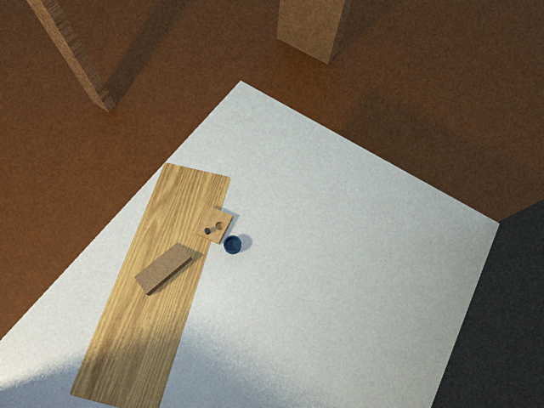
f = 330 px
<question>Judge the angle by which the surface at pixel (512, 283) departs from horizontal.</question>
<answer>~90°</answer>
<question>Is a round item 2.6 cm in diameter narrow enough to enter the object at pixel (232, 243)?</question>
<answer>yes</answer>
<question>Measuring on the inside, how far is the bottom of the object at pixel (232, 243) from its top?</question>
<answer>~1.9 cm</answer>
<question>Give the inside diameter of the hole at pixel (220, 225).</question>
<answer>~2.5 cm</answer>
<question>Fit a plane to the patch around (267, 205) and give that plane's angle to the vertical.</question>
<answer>~90°</answer>
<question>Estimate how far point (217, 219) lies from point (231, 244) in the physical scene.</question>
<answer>~7.8 cm</answer>
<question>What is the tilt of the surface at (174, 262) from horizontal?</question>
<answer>~24°</answer>
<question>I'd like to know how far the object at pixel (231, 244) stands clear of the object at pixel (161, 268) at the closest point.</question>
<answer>~8.7 cm</answer>
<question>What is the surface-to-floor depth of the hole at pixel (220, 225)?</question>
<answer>~1.3 cm</answer>
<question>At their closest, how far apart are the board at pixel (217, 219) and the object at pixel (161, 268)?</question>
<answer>~5.0 cm</answer>
